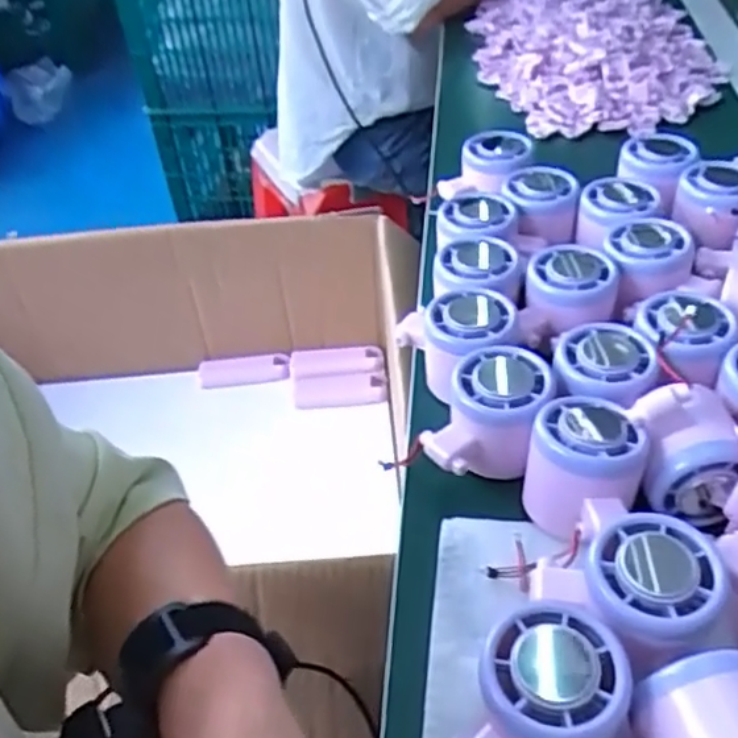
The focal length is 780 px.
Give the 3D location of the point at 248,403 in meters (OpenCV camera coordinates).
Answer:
(-0.139, 0.040, 0.902)

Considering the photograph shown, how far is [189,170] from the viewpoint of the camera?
76.25 inches

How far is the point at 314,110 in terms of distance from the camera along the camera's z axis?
114.9cm

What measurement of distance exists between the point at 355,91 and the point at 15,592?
994 mm

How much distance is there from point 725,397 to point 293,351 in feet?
1.904

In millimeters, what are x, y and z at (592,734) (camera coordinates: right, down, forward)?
(79, 129, 276)

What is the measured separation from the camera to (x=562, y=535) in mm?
393

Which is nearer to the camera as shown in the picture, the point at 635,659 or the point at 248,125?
the point at 635,659

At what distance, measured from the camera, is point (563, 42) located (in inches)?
32.66

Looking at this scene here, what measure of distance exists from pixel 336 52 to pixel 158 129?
913mm

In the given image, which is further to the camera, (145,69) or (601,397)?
(145,69)

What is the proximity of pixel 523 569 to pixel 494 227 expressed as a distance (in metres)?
0.250

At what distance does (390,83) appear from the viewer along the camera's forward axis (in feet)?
3.584

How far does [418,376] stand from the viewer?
0.520 m

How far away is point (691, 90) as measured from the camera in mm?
733

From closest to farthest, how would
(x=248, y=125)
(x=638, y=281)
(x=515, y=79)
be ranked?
(x=638, y=281)
(x=515, y=79)
(x=248, y=125)

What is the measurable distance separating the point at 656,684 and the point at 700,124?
614mm

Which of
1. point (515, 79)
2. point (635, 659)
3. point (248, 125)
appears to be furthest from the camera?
point (248, 125)

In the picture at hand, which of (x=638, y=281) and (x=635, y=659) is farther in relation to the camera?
(x=638, y=281)

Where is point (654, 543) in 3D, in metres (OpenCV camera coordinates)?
(0.122, 0.075, 0.335)

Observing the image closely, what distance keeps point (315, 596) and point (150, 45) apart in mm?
1621

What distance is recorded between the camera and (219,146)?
6.045ft

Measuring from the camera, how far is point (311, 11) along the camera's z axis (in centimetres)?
112.7
